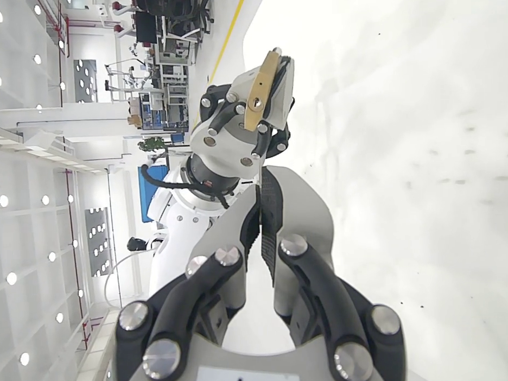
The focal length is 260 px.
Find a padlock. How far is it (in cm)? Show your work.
Position in the image: (261, 86)
Edges: (248, 130), (273, 50)
Span in pixels = √((273 - 248)² + (130 - 50)²) = 84 px
Actual span ≈ 5.8 cm
Depth = focal length × actual span / span in pixels = 260 × 5.8 / 84 = 18.0 cm
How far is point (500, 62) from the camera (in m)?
0.163
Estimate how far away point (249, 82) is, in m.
0.201
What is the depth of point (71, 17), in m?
5.212
